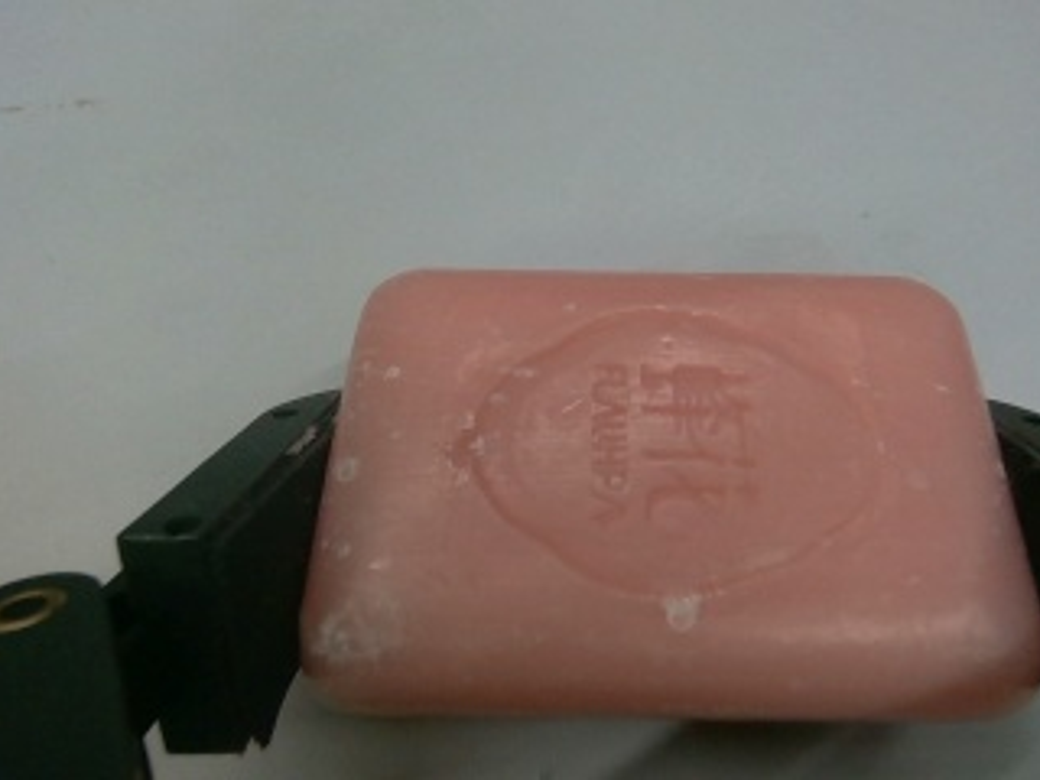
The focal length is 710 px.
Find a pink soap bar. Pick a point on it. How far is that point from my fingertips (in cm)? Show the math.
Where the fingertips would meet: at (635, 437), depth ≈ 11.4 cm
Pink soap bar: at (667, 518), depth ≈ 6.5 cm
Ahead = object depth − fingertip depth = 6.5 − 11.4 = -4.9 cm
Right of the fingertips ≈ -0.1 cm
Down from the fingertips ≈ 0.4 cm
Total distance = √(ahead² + right² + down²) = √((-4.9)² + (-0.1)² + 0.4²) = 4.9 cm
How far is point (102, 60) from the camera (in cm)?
14.8
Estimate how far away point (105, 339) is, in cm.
11.5
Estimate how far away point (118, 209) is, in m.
0.129
